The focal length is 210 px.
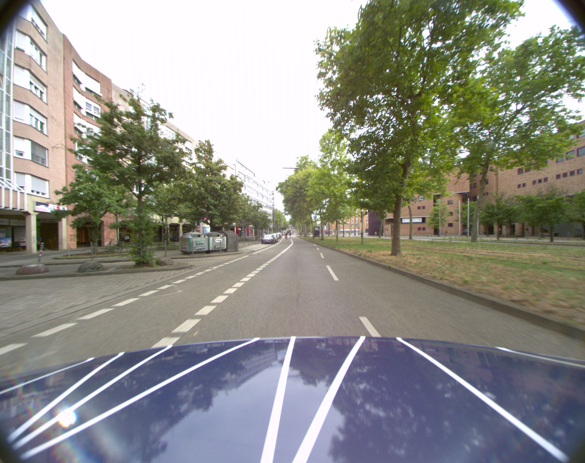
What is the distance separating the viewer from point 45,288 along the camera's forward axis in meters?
6.84

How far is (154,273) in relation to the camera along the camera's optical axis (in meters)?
8.83

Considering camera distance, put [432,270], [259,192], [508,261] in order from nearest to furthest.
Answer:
[432,270]
[508,261]
[259,192]

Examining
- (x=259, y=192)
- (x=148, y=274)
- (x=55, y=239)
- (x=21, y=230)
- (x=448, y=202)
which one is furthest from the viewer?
(x=259, y=192)

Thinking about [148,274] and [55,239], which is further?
[55,239]

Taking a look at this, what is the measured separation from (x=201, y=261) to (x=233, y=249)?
14.4ft

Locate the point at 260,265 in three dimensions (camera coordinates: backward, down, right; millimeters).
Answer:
(-11127, 1700, -1810)

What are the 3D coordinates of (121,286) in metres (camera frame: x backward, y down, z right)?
(-7.16, 1.82, -5.98)

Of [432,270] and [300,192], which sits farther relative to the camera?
[300,192]

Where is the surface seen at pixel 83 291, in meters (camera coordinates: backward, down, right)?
(-6.43, 1.81, -6.59)

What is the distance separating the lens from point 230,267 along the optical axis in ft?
35.1

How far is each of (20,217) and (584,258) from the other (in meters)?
39.5

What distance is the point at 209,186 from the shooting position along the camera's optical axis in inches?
718

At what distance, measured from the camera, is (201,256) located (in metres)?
14.6

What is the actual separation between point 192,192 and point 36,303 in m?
11.6

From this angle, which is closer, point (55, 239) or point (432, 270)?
point (432, 270)

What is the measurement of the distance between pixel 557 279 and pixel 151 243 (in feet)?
49.0

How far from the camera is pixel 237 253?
1674cm

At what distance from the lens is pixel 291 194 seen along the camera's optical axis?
98.0ft

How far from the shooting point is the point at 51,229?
847 inches

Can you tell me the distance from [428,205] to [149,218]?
72467 mm

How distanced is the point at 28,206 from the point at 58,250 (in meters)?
7.80

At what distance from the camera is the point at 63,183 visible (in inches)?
767
